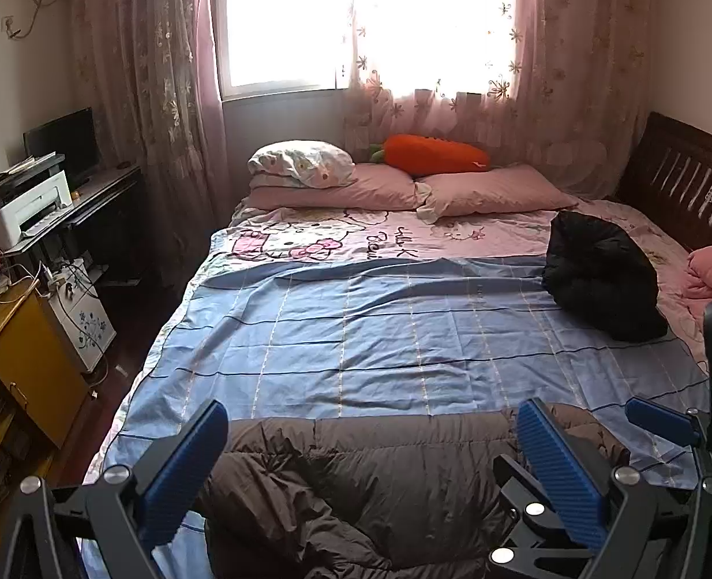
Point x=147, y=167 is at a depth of 142 cm.
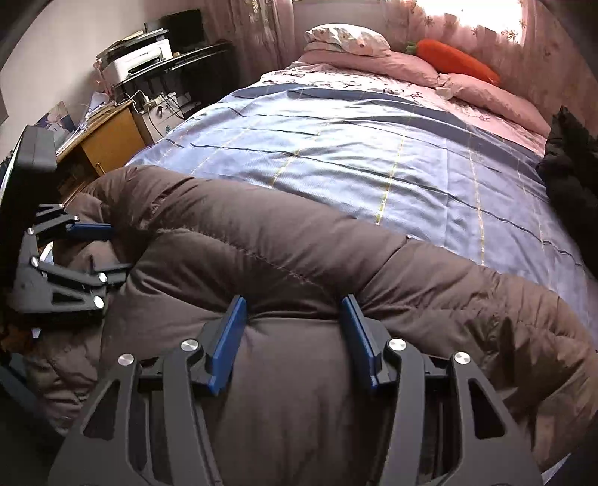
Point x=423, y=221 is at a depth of 27 cm.
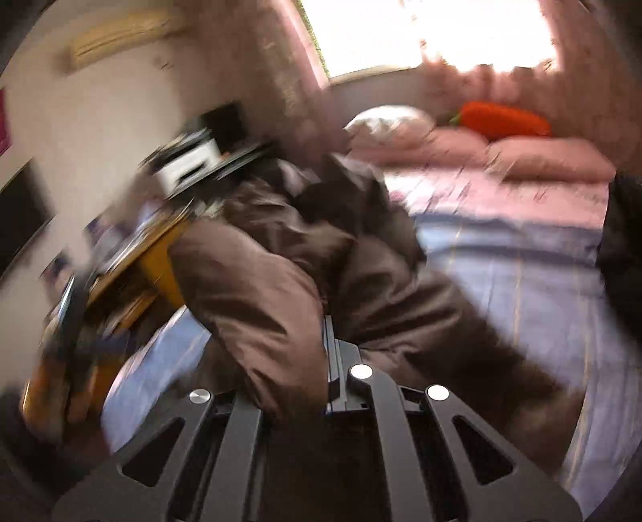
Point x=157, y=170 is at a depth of 106 cm.
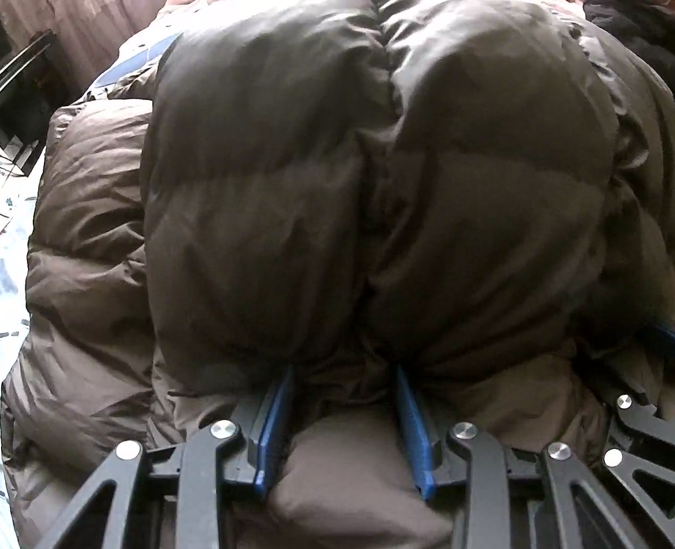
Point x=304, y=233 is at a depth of 8 cm.
